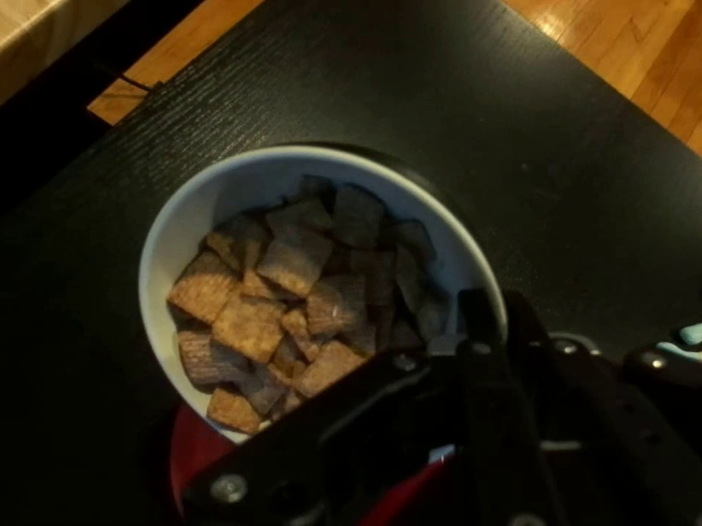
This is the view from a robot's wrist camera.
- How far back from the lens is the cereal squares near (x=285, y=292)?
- around 18.7 cm
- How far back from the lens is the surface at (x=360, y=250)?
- around 18.5 cm
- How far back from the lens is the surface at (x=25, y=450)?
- around 26.5 cm
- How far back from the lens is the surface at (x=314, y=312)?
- around 18.3 cm
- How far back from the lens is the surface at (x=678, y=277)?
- around 35.7 cm
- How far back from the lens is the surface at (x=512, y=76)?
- around 38.5 cm
